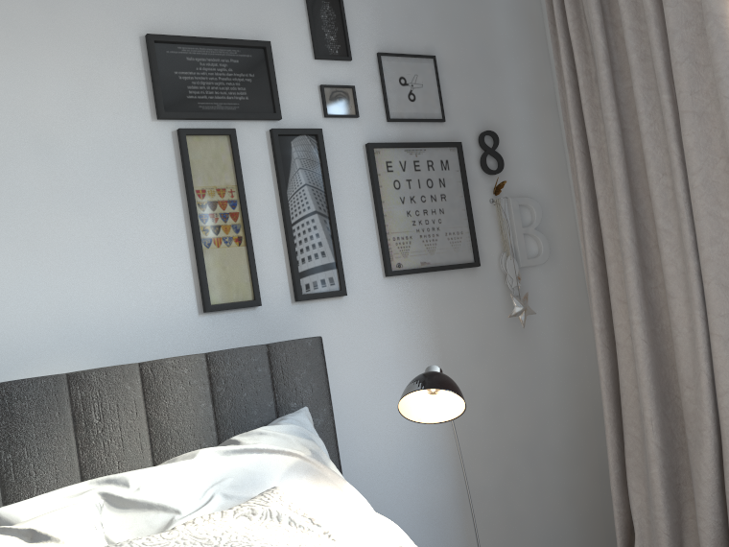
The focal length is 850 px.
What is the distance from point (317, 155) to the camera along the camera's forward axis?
2541 millimetres

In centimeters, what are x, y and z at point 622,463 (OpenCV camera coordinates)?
(79, 58, 258)

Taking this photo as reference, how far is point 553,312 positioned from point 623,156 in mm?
653

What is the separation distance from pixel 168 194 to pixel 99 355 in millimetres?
468

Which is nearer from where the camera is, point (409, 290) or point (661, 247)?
point (661, 247)

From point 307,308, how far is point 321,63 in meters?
0.75

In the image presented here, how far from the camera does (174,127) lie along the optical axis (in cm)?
234

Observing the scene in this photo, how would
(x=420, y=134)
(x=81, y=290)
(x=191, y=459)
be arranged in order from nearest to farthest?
(x=191, y=459) < (x=81, y=290) < (x=420, y=134)

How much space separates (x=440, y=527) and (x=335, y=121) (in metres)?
1.28

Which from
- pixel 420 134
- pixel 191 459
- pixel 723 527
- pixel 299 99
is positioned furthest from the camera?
pixel 420 134

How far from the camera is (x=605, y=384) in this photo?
102 inches

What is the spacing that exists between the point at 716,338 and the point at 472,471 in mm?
855

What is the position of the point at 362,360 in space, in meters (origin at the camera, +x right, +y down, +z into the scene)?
(-0.01, 0.26, 2.53)

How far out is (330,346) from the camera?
8.14 feet

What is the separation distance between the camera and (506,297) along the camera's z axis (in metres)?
2.85

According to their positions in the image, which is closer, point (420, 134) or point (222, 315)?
point (222, 315)

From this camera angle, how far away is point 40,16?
220 cm

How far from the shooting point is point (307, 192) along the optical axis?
250cm

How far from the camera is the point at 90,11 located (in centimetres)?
227

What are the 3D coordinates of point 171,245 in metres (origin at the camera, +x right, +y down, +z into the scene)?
(-0.52, -0.07, 2.28)

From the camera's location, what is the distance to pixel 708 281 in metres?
2.30

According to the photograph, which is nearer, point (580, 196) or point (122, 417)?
point (122, 417)

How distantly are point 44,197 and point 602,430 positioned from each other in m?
2.00
